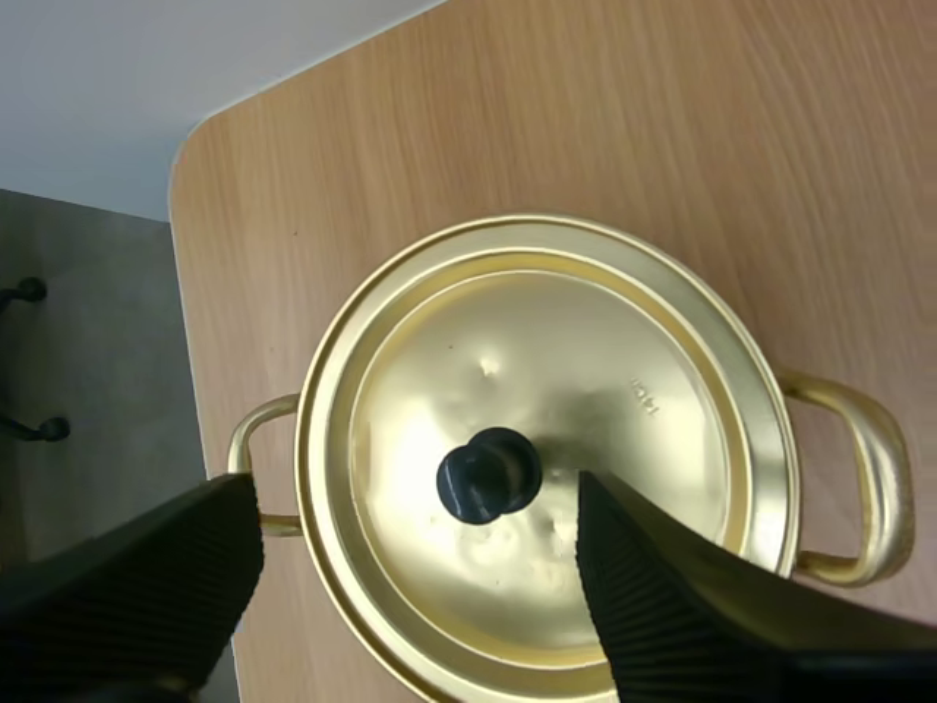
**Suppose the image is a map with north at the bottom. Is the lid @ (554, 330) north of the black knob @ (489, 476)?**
No

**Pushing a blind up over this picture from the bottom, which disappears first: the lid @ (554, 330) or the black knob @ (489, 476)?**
The black knob

